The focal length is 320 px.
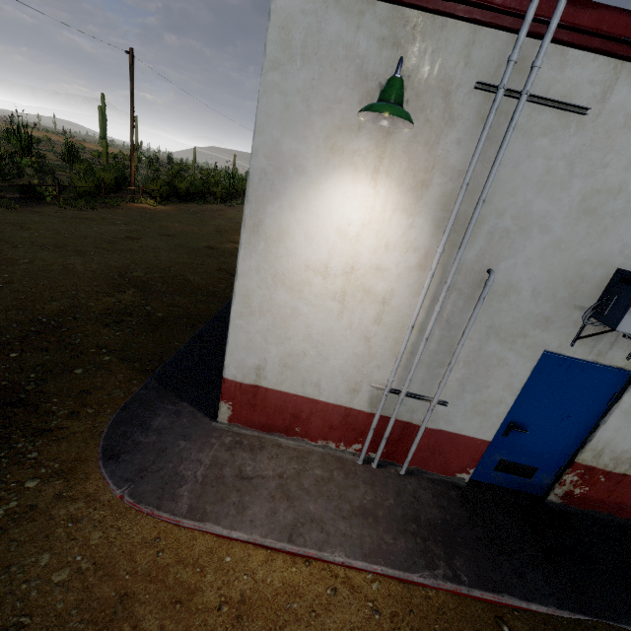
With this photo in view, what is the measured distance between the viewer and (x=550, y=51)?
2617 millimetres

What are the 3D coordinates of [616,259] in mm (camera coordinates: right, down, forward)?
(3034, -561, 3178)

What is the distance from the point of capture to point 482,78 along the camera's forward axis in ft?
8.94

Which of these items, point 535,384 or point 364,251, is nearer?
point 364,251

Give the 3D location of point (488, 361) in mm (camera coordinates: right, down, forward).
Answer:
(2043, 541, 3725)

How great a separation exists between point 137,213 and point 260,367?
15683 mm

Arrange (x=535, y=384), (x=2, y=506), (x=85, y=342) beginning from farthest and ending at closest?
(x=85, y=342)
(x=535, y=384)
(x=2, y=506)

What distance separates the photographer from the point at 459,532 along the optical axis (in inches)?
147

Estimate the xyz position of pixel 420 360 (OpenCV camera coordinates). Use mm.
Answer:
(1264, 540, 3799)

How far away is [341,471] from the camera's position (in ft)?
13.6

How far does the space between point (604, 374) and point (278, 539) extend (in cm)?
415

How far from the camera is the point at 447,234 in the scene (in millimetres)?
3109

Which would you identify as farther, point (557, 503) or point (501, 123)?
point (557, 503)

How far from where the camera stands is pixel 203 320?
23.3ft

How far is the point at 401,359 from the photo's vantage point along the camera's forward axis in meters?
3.82

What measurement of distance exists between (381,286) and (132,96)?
67.6 ft

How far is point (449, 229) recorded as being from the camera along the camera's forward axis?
309cm

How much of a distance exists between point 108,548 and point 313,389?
2.50m

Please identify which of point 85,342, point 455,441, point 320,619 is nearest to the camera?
point 320,619

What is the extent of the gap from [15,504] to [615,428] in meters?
6.65

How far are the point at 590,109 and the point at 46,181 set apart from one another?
76.1 ft

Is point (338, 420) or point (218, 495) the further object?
point (338, 420)

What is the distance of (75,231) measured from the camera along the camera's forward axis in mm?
11008
